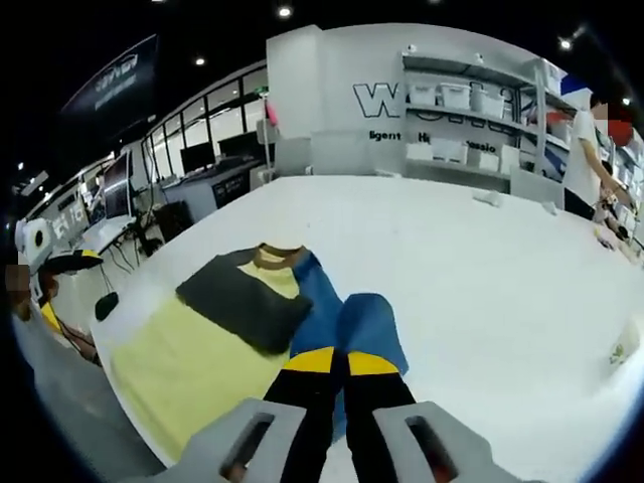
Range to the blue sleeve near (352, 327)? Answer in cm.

Around 11.5 cm.

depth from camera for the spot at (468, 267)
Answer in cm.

36.4 cm from the camera.

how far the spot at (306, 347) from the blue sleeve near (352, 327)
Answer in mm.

The distance is about 141 mm.

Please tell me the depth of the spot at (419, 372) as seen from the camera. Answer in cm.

Estimated at 20.9 cm.

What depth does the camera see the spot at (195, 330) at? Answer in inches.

I'd estimate 10.8 in.

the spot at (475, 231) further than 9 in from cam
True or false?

true

